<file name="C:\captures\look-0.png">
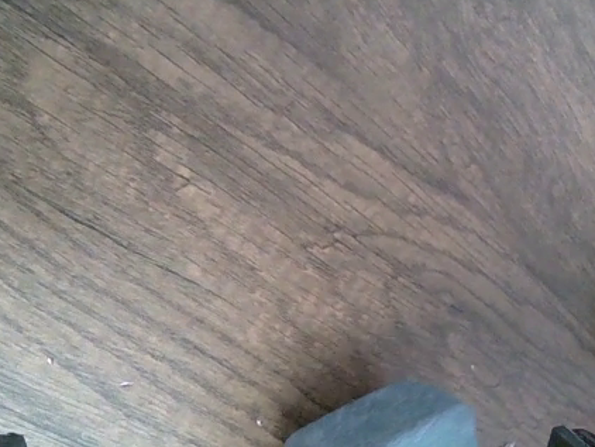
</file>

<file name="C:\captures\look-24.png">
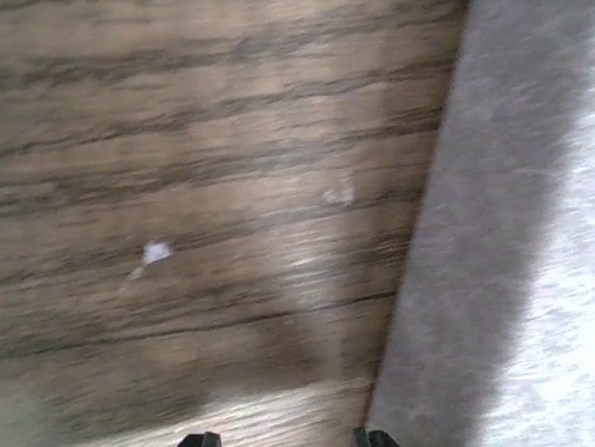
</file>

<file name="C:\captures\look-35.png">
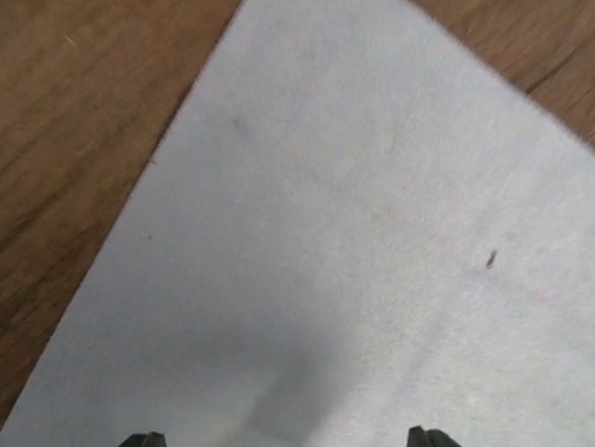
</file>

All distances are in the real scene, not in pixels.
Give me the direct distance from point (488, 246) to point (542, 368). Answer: About 0.034 m.
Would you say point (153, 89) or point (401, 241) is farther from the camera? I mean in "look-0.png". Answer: Point (401, 241).
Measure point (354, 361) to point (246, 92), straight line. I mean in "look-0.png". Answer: About 0.113 m.
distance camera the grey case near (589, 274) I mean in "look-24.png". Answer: About 0.075 m.
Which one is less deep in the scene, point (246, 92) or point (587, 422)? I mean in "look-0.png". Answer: Point (246, 92).
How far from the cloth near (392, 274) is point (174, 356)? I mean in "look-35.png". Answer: About 0.049 m.
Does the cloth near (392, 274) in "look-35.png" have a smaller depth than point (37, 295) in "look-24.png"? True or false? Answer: False.
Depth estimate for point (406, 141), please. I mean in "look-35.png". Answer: About 0.118 m.
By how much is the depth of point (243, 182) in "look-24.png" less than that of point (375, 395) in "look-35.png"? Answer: 0.024 m.
